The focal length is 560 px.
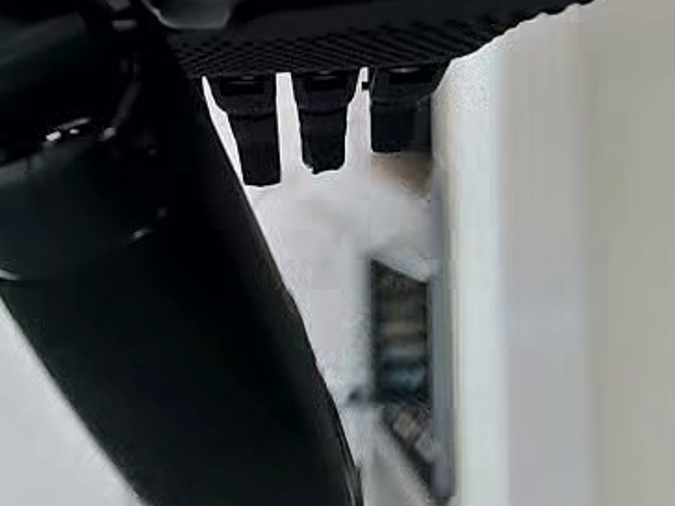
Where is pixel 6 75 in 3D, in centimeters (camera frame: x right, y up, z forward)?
(-3.1, 1.7, 4.8)

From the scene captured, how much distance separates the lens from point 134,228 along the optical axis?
0.175ft

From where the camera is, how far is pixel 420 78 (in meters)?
0.119

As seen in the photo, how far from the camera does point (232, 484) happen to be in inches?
2.85

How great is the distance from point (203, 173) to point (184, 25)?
1.6 cm

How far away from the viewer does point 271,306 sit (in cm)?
6.6

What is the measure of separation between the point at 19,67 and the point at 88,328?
2.7cm

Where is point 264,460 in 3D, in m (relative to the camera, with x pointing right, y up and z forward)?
(-0.009, -0.026, 0.072)

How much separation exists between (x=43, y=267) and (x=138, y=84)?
0.021 meters

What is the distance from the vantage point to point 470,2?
5.9cm

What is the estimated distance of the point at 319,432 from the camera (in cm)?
7.6

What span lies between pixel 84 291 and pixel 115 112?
0.019 m

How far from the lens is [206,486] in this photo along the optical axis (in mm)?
71

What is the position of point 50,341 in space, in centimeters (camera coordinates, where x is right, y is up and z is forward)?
(-3.1, -1.0, 5.8)

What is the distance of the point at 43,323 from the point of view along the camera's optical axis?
56 millimetres

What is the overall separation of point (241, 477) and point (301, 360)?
17mm

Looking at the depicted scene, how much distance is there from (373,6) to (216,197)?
1.00 inches

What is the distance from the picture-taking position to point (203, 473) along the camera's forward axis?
2.76 inches
